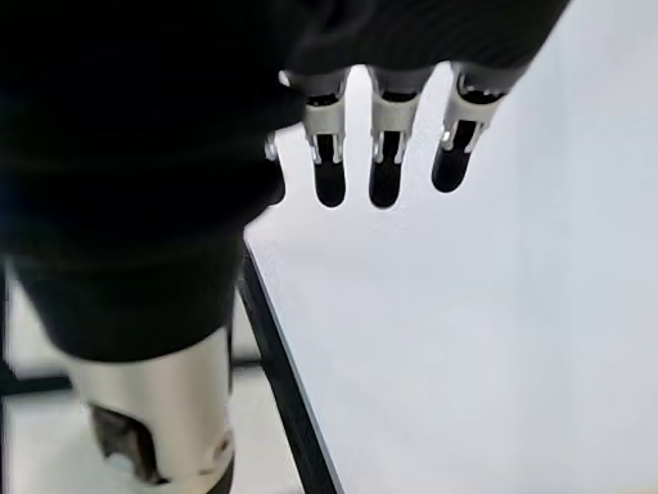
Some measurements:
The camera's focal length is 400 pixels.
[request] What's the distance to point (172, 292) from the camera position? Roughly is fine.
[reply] Point (172, 292) sits about 6 cm away.
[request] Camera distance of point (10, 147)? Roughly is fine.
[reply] 4 cm or so.
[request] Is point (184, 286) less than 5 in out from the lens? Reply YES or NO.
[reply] YES.
